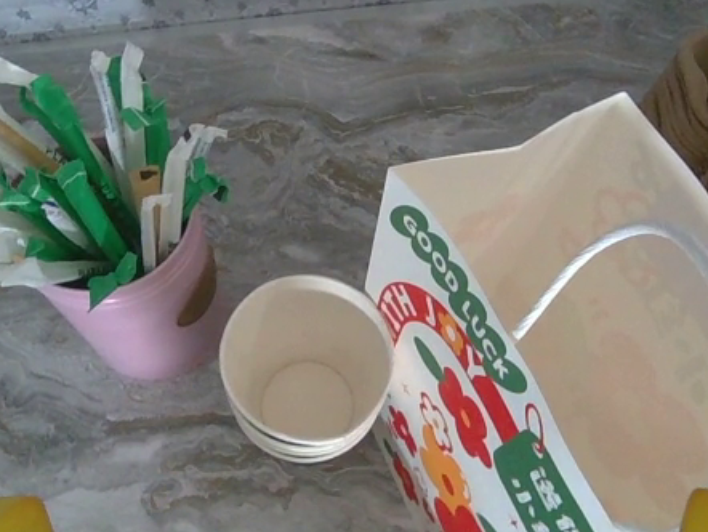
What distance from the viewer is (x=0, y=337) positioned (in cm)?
47.4

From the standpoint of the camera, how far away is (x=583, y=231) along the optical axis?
1.032 feet

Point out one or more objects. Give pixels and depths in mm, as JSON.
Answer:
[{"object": "white paper bag", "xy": [603, 436], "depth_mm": 371}]

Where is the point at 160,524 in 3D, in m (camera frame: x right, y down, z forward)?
(-0.132, 0.177, 0.420)

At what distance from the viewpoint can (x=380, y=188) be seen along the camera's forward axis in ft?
1.813

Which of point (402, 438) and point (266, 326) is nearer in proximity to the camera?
point (266, 326)

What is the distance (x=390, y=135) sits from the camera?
57.8cm

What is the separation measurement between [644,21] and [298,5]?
1.186ft

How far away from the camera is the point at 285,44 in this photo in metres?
0.621

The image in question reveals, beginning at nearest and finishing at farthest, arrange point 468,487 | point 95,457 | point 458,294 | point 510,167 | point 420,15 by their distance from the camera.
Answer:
point 458,294, point 510,167, point 468,487, point 95,457, point 420,15

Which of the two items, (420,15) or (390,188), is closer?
(390,188)

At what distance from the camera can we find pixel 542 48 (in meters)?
0.638

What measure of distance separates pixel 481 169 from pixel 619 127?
0.064 metres

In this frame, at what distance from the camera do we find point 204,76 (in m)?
0.598

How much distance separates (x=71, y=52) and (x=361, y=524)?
1.664 ft

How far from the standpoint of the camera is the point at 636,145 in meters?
0.262

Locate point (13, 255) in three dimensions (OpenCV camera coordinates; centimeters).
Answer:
(-15.4, -0.5, 28.3)

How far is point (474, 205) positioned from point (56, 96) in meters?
0.214
